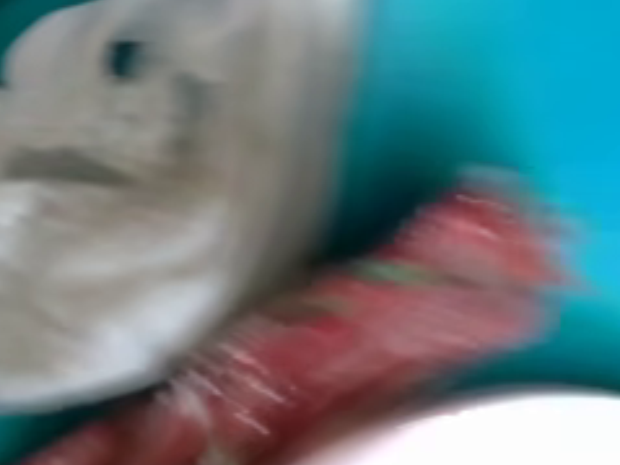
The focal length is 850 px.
Distance from the surface at (105, 424) to the surface at (597, 320)? (in centimeters)
Answer: 10.5 cm
What's the camera depth reading for the surface at (105, 424)? (in centimeters)
Answer: 17.0 cm
Estimate the camera's range to the surface at (572, 422). (in centimeters)
Answer: 16.4 cm
how much further is the surface at (597, 320) than the surface at (284, 175) from the cam
(in centimeters)
Answer: 4.2 cm
Determine whether the surface at (408, 294) is positioned at a distance of less than 9 cm from the camera. (yes/no)
Answer: no
I need to know if the surface at (1, 315) is closer than 30 cm to the camera. (yes/no)
Answer: yes
Could you work out the distance between the surface at (1, 315) and the surface at (408, 294)? (in centimeters)
Answer: 6.8 cm
How far does the surface at (229, 138) lie from the point of view of this shot? (in centimeters)
Answer: 13.5 cm
